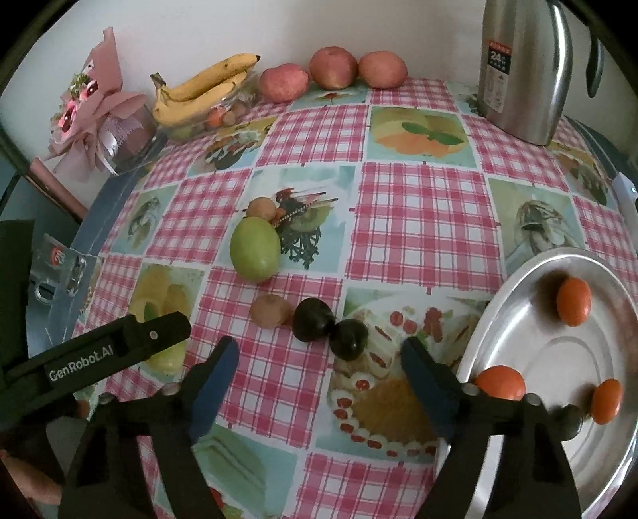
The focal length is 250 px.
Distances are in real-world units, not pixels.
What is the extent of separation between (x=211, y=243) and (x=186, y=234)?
0.154 feet

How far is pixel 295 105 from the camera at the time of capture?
0.31 m

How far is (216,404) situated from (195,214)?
0.23 metres

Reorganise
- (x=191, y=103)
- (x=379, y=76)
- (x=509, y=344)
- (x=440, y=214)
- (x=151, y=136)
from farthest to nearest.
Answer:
(x=151, y=136) > (x=191, y=103) > (x=379, y=76) > (x=440, y=214) > (x=509, y=344)

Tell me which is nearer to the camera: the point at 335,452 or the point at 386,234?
the point at 335,452

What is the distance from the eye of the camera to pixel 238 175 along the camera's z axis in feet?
0.85

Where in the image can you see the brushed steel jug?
(518,80)

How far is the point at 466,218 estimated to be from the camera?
169 millimetres

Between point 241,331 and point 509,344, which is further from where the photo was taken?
point 241,331

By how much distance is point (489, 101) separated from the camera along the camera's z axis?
19.4 cm

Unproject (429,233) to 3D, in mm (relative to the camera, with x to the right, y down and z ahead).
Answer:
(86, -31, 173)

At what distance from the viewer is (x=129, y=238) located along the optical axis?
10.96 inches

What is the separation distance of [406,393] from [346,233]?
126mm

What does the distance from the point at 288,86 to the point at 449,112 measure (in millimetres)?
234

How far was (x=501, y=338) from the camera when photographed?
12.5 centimetres

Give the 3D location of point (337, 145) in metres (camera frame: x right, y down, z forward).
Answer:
(0.021, -0.138, 0.236)

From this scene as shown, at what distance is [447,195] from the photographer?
183mm

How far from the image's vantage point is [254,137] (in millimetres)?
285
